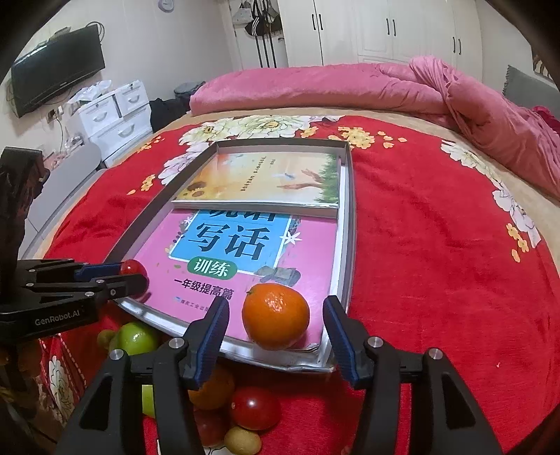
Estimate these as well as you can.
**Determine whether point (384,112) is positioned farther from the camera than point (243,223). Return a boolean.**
true

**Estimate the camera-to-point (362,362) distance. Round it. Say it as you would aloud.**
seven centimetres

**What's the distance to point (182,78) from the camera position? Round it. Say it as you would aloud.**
one hundred seventy centimetres

